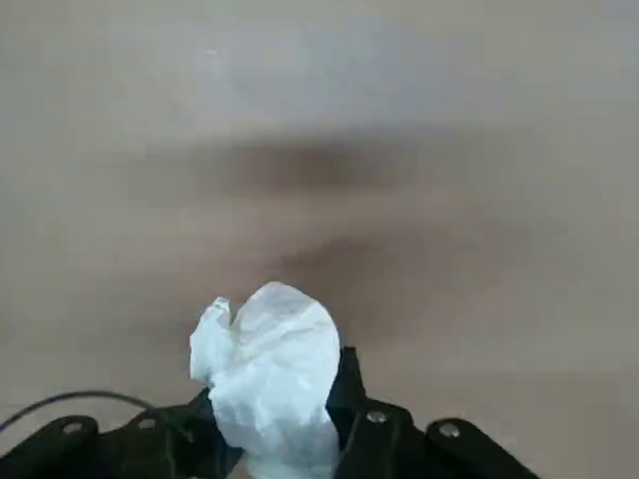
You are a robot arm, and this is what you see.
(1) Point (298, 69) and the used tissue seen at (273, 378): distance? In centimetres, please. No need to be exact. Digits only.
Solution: 14
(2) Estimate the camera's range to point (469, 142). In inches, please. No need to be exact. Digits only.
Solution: 8
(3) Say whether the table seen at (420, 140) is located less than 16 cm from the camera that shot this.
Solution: no
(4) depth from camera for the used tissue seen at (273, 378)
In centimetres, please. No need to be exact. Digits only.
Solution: 11
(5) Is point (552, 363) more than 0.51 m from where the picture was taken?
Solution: no
